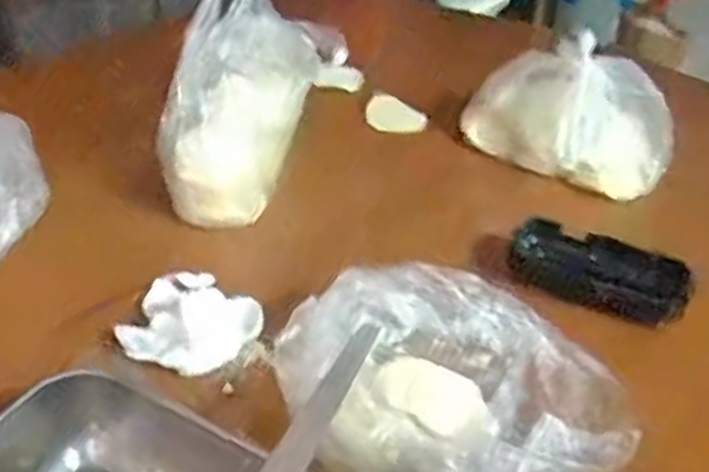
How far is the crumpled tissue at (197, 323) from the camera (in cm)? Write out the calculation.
Endpoints: (113, 326), (263, 325)
Real span ≈ 8.8 cm
Span in pixels = √((263 - 113)² + (326 - 325)²) = 150 px
Focal length ≈ 800 px
Depth = focal length × real span / span in pixels = 800 × 8.8 / 150 = 46.9 cm
